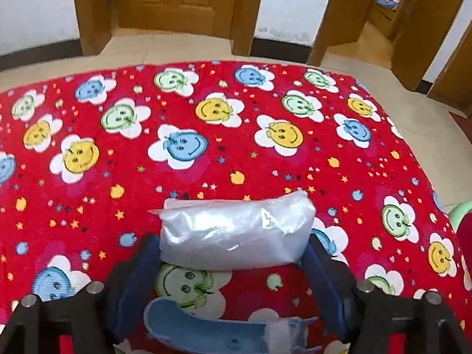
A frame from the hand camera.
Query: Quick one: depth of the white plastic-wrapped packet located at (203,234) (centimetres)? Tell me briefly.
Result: Looking through the camera, the white plastic-wrapped packet located at (203,234) is about 10.2 centimetres away.
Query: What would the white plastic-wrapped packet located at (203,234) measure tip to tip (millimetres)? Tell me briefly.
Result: Physically, the white plastic-wrapped packet located at (203,234) is about 66 millimetres in length.
